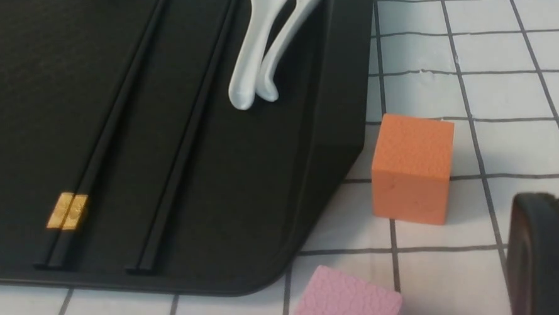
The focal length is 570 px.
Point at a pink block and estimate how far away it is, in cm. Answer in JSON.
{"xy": [338, 295], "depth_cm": 19.8}
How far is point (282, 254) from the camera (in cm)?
22.1
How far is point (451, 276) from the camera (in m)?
0.22
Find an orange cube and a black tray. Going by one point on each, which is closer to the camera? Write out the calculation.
Orange cube: at (410, 167), depth ≈ 22.8 cm
Black tray: at (98, 89), depth ≈ 30.6 cm
Compare the depths: 22.8 < 30.6
Answer: orange cube
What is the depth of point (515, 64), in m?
0.32
